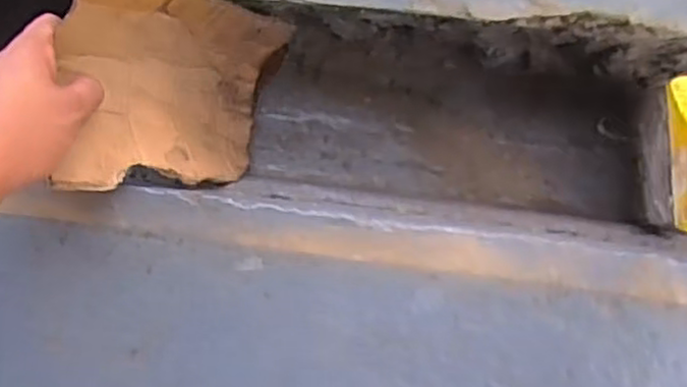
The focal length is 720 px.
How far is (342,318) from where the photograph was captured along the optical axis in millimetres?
508

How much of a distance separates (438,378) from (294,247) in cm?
12.6

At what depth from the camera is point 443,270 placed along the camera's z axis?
507 mm

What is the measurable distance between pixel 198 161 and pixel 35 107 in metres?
0.16

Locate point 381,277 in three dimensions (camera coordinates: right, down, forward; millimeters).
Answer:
(22, 55, 507)

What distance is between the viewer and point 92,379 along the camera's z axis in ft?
1.63

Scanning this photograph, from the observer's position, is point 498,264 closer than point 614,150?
Yes

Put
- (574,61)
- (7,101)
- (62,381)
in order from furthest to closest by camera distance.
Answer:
1. (574,61)
2. (62,381)
3. (7,101)

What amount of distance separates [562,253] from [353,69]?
0.20 metres

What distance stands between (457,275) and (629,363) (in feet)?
0.39

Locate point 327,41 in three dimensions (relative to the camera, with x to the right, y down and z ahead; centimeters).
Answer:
(-1.5, -12.2, 58.2)

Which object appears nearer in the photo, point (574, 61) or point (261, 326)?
point (261, 326)

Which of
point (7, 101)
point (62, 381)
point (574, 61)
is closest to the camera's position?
point (7, 101)

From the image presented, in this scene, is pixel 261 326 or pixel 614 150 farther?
pixel 614 150

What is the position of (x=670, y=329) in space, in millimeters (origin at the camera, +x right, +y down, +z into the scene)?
(199, 84, 521)

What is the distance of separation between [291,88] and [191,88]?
0.09 meters

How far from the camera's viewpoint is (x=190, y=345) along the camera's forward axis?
50.2 centimetres

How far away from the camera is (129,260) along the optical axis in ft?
1.61

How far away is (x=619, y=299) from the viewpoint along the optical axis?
0.52 meters

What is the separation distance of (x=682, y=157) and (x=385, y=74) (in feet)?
0.68

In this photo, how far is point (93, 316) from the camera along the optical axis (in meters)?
0.49

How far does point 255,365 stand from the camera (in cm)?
50.8

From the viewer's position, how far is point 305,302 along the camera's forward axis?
1.661 feet
